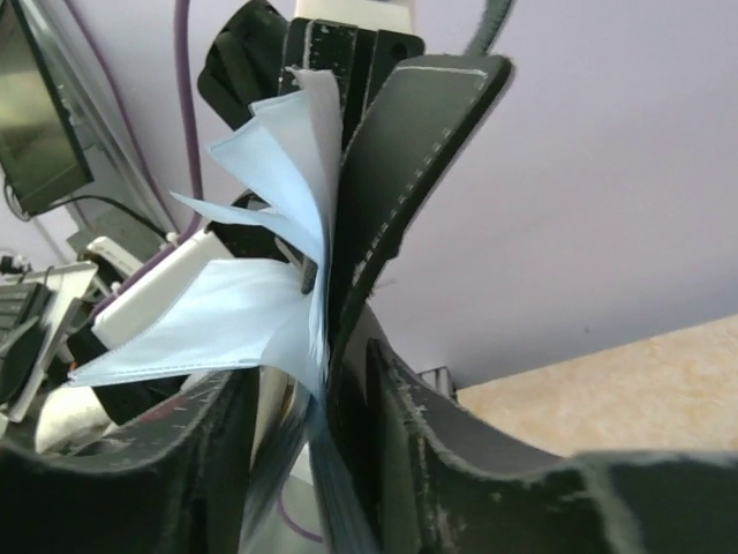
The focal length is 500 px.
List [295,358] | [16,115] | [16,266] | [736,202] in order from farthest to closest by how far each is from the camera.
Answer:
[16,266], [736,202], [16,115], [295,358]

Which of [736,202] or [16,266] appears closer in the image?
[736,202]

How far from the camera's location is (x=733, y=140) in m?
0.615

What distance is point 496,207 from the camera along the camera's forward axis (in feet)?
2.230

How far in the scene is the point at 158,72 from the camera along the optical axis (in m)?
0.634

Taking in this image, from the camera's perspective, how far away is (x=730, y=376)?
0.585m

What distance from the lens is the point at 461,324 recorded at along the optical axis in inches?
30.32

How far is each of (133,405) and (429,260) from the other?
43.6cm

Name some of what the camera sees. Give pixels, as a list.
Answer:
- fanned sleeves (218,312)

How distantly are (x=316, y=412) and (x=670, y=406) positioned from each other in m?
0.592

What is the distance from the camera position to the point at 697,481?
0.034 m

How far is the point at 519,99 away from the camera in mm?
616

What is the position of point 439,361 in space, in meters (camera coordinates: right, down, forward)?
(0.111, 0.135, 0.806)

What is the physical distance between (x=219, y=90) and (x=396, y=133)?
23.7cm

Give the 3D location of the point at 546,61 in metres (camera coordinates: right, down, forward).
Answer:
(0.203, -0.249, 0.594)

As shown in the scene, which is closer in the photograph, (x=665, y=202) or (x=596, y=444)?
(x=596, y=444)

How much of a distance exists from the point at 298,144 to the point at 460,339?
68.6 centimetres

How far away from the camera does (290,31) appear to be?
222mm
